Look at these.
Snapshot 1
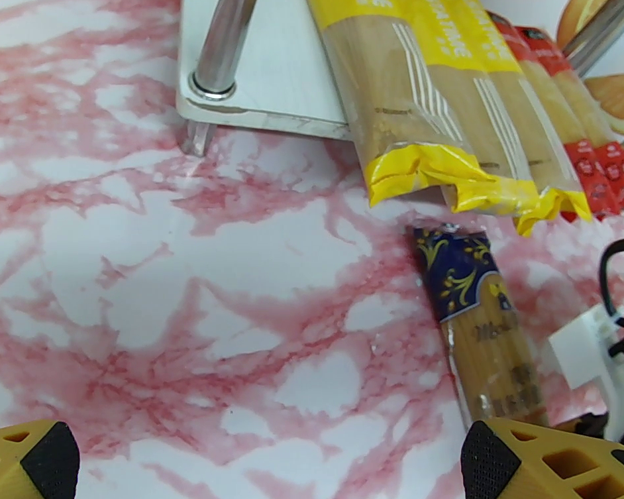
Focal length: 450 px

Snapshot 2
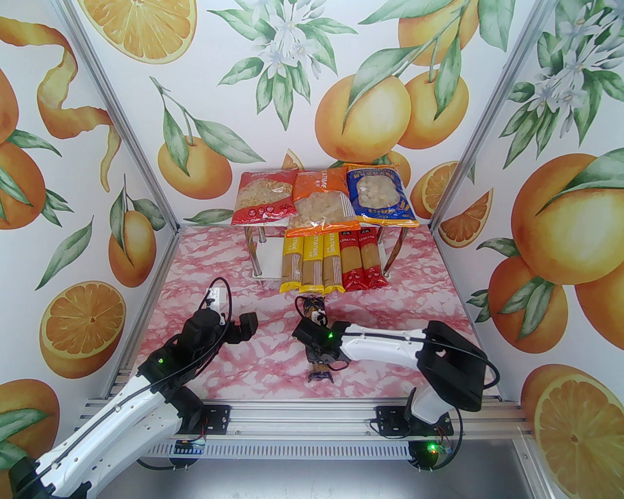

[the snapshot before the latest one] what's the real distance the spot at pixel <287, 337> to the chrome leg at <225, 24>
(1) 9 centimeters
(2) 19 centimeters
(2) 19 centimeters
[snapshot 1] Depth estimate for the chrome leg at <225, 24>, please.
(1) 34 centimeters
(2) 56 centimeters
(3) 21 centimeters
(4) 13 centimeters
(3) 21 centimeters
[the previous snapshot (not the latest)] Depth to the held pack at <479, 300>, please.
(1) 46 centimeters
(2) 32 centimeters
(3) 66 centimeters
(2) 32 centimeters
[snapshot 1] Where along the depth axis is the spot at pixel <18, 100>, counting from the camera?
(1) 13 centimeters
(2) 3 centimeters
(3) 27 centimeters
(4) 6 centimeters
(3) 27 centimeters
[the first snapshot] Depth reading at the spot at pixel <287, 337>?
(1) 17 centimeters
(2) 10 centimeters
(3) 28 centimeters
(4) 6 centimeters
(3) 28 centimeters
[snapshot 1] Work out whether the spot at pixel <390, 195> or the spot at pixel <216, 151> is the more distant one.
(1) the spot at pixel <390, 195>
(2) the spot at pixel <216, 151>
(2) the spot at pixel <216, 151>
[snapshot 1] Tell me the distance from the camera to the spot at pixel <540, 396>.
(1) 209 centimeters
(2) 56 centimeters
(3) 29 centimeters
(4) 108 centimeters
(3) 29 centimeters
